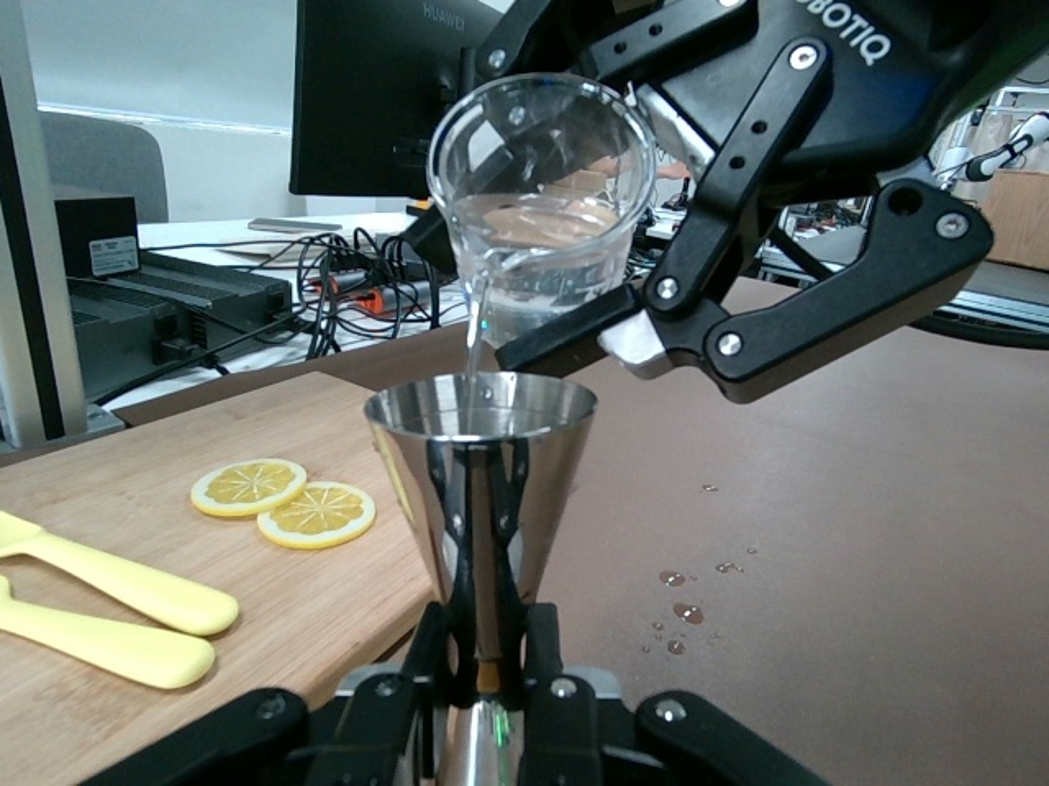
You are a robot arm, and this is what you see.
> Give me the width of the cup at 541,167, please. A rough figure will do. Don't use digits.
Six centimetres.
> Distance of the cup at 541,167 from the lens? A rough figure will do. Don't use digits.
Seventeen centimetres.
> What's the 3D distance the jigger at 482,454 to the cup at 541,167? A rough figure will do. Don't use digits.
Ten centimetres.
